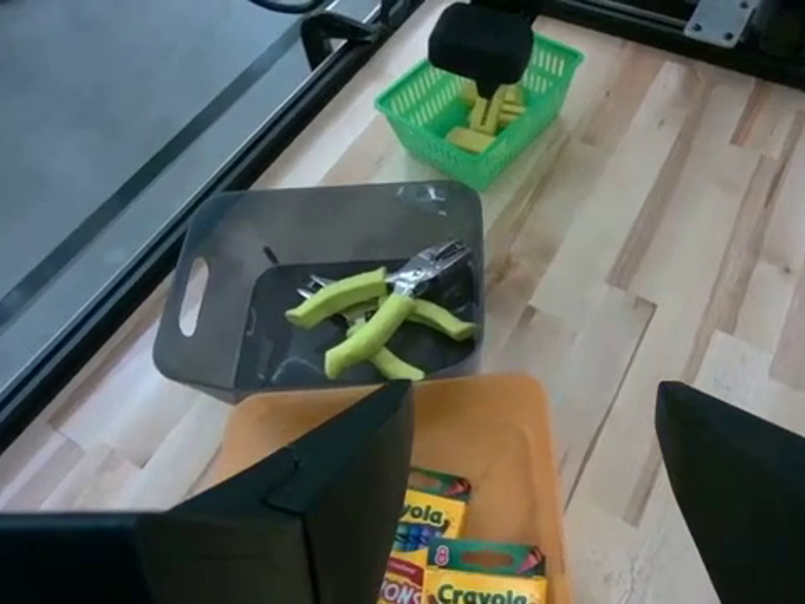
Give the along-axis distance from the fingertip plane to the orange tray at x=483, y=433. 21.0 centimetres
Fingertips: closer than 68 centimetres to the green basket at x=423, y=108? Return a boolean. true
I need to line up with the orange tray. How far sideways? 1.2 centimetres left
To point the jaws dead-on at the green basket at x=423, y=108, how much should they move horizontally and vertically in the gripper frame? 6.5 centimetres left and 5.9 centimetres up
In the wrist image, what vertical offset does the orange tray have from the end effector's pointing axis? 14.2 centimetres down
